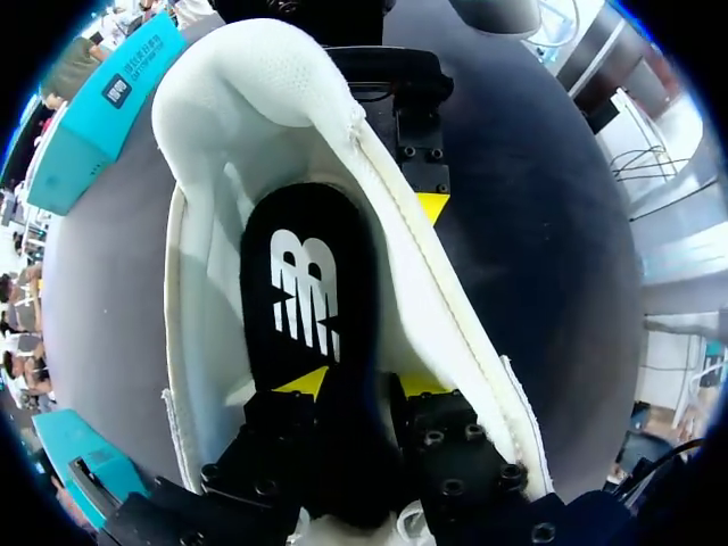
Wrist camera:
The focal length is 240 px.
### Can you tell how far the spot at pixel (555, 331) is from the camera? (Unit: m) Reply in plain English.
The spot at pixel (555, 331) sits 0.131 metres from the camera.

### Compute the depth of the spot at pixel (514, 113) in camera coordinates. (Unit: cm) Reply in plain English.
The depth of the spot at pixel (514, 113) is 15.4 centimetres.

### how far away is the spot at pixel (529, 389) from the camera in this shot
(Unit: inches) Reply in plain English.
The spot at pixel (529, 389) has a depth from the camera of 5.0 inches.

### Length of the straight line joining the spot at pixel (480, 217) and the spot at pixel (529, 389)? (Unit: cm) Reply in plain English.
As the crow flies, the spot at pixel (480, 217) to the spot at pixel (529, 389) is 12.7 centimetres.

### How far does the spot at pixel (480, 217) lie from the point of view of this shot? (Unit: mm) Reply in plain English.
The spot at pixel (480, 217) appears at a camera distance of 143 millimetres.

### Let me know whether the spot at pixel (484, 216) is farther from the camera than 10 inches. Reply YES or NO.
NO

